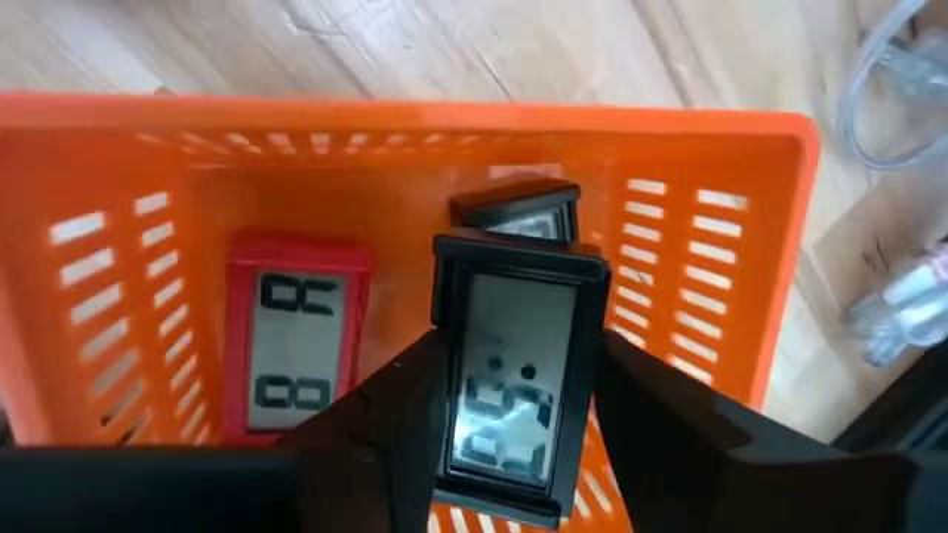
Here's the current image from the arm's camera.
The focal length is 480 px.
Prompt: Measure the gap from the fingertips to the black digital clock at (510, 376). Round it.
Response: 1 centimetre

